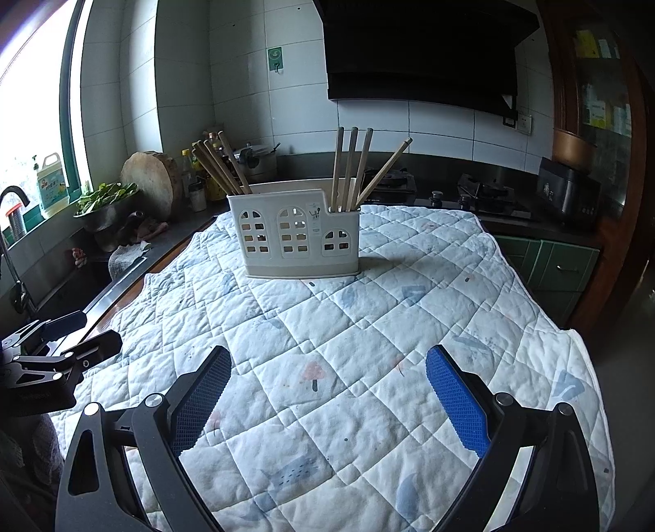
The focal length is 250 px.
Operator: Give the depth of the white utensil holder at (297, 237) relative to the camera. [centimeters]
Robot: Along the camera's viewing axis, the white utensil holder at (297, 237) is 36.7 centimeters out.
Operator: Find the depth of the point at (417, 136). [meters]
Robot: The point at (417, 136) has a depth from the camera of 0.987 meters.
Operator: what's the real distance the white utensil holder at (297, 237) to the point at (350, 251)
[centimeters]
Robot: The point at (350, 251) lies at a distance from the white utensil holder at (297, 237) of about 8.3 centimeters.
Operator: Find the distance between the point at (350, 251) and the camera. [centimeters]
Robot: The point at (350, 251) lies at roughly 38.4 centimeters from the camera.
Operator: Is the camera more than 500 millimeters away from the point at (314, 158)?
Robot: Yes.
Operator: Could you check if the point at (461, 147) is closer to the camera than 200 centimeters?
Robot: Yes.
